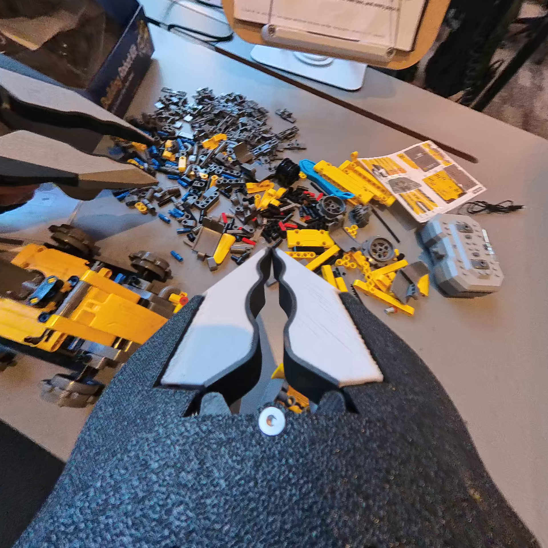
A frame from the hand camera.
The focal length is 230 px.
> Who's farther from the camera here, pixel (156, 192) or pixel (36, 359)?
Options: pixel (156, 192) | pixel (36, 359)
pixel (156, 192)
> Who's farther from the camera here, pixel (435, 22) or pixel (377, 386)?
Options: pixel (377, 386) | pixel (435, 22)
pixel (435, 22)
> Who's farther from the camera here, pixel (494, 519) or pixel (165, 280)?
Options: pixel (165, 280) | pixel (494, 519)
pixel (165, 280)
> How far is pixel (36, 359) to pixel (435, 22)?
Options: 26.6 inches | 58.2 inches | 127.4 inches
26.6 inches
